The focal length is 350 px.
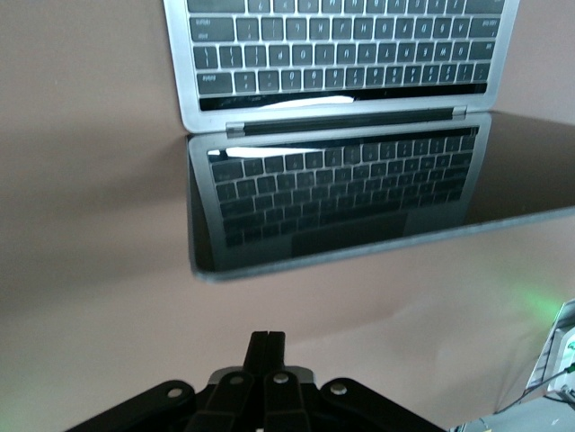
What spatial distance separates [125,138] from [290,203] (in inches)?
7.09

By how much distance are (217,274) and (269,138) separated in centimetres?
18.2

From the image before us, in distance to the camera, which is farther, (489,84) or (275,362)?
(489,84)

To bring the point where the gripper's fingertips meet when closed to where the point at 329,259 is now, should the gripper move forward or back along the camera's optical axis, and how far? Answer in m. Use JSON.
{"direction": "back", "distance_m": 0.045}

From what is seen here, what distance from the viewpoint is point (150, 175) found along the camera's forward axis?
11.36 inches

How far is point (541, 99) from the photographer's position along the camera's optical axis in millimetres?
363

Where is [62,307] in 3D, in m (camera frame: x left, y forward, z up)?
(0.210, 0.318, -0.080)

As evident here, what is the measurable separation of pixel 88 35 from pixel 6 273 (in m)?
0.206

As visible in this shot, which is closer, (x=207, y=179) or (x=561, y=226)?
(x=207, y=179)

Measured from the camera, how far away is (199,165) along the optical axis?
0.208m

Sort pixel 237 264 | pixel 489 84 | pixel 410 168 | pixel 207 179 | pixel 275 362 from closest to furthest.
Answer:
pixel 237 264, pixel 275 362, pixel 207 179, pixel 410 168, pixel 489 84

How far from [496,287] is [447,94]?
0.307 metres

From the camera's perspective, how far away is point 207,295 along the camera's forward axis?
0.358 metres

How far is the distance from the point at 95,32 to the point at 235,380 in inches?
9.69

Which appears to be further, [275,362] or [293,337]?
[293,337]

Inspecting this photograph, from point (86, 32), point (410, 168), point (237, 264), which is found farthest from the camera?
point (86, 32)

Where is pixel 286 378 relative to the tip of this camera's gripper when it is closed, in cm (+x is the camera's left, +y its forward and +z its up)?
(-0.9, -4.8, 0.9)

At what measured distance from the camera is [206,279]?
0.106 meters

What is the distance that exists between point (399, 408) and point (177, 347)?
329 mm

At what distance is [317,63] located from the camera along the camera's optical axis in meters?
0.281

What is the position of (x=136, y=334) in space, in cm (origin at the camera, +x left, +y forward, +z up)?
(15.8, 35.4, -11.7)

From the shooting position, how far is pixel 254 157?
224mm

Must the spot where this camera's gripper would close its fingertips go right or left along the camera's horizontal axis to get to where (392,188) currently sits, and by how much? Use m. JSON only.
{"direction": "right", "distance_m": 0.064}

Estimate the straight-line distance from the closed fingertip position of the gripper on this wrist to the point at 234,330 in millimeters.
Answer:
239

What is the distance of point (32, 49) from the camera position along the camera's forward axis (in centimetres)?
23.1

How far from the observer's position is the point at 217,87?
0.268 m

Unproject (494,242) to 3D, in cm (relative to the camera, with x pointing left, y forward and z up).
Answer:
(-26.5, 44.9, -2.9)
